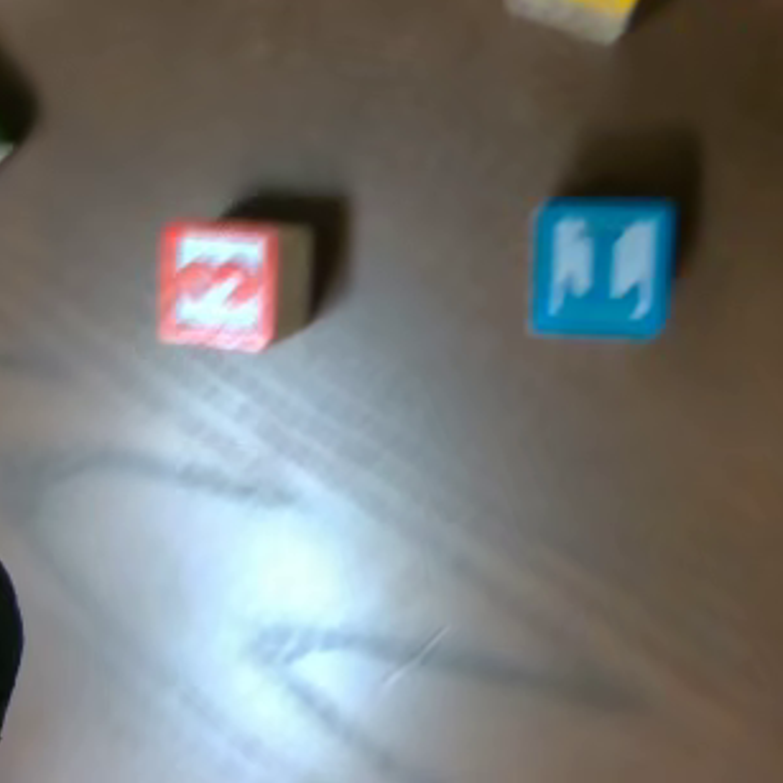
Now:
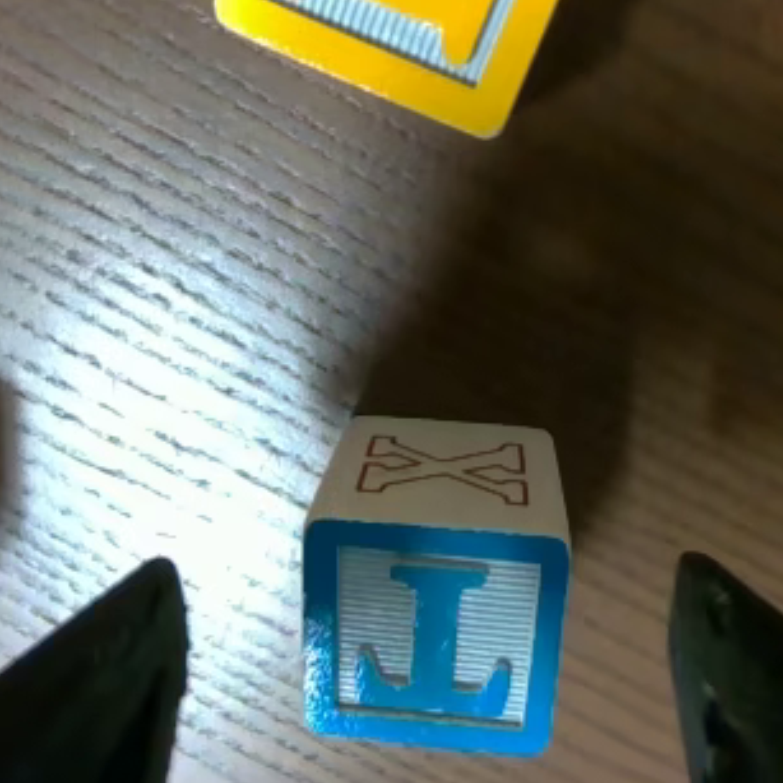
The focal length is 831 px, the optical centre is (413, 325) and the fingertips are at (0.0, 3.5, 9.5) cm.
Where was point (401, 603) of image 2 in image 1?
[586, 250]
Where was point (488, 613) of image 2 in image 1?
[628, 252]
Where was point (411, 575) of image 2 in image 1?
[590, 235]
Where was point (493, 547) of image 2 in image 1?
[632, 213]
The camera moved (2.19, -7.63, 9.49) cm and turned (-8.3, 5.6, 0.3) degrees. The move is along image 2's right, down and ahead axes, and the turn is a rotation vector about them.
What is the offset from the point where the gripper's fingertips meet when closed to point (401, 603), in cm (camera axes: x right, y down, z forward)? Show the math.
Match in image 1: (586, 250)
Lens distortion: small
With the camera's turn undone = (586, 250) rotated by (8.3, -5.6, -0.3) degrees = (505, 128)
Shift in y = 128 - 603 = -475 px
Pixels from centre = 128 - 325 = -197 px
Depth = (focal length * move down - pixels from centre * move ahead) / shift = (831 * (-7.63) - (-197) * 9.49) / (-475) = (-6340.53 - (-1869.53)) / (-475) = -4471 / (-475) = 9.4 cm
Right of the camera = (x - centre x) * depth / focal length = (401 - 413) * 9.4 / 831 = -0.1 cm
Down from the camera = (y - centre y) * depth / focal length = (603 - 325) * 9.4 / 831 = 3.1 cm
From the fingertips = (right, down, depth) - fingertips = (-0.1, 3.1, 9.4) - (0.0, 3.5, 9.5) = (-0.1, -0.4, -0.1) cm
Would closing now pinch that exact spot? yes
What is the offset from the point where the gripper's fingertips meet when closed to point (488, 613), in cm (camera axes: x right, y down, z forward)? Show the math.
Match in image 1: (628, 252)
Lens distortion: small
With the camera's turn undone = (628, 252) rotated by (8.3, -5.6, -0.3) degrees = (546, 130)
Shift in y = 130 - 613 = -483 px
Pixels from centre = 130 - 325 = -195 px
Depth = (focal length * move down - pixels from centre * move ahead) / shift = (831 * (-7.63) - (-195) * 9.49) / (-483) = (-6340.53 - (-1850.55)) / (-483) = -4489.98 / (-483) = 9.3 cm
Right of the camera = (x - centre x) * depth / focal length = (488 - 413) * 9.3 / 831 = 0.8 cm
Down from the camera = (y - centre y) * depth / focal length = (613 - 325) * 9.3 / 831 = 3.2 cm
From the fingertips = (right, down, depth) - fingertips = (0.8, 3.2, 9.3) - (0.0, 3.5, 9.5) = (0.8, -0.3, -0.2) cm
Would closing now pinch that exact spot? yes
